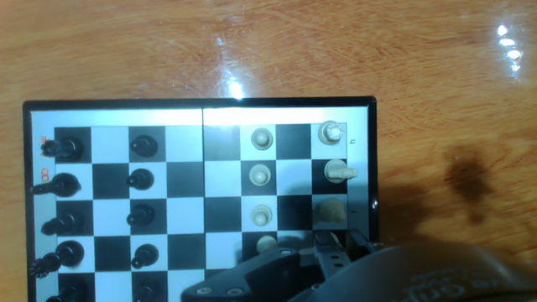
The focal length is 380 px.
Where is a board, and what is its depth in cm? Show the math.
Location: (202, 196)
Edge pixels: (26, 202), (376, 197)
Apparent size = √((376 - 26)² + (202 - 197)²) = 350 px
Real size ≈ 21.9 cm
Depth = focal length × real size / apparent size = 380 × 21.9 / 350 = 23.8 cm
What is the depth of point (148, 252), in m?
0.23
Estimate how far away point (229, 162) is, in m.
0.24
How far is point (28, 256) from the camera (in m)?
0.24
